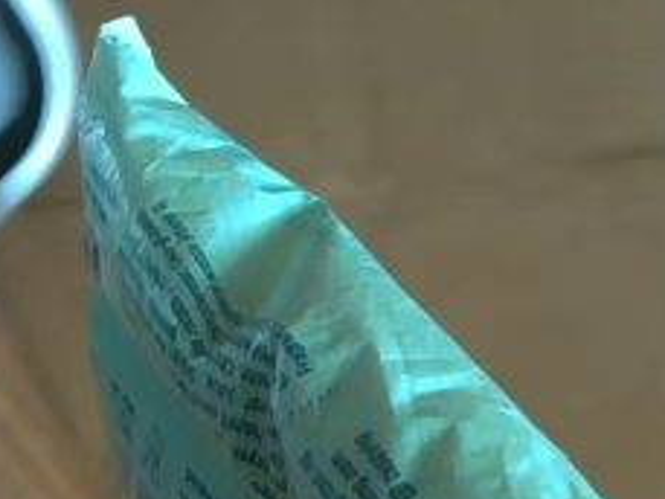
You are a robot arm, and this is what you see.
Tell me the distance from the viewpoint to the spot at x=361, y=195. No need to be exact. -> ~25 cm
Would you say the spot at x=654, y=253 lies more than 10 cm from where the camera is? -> Yes
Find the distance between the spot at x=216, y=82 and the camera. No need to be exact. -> ~24 cm
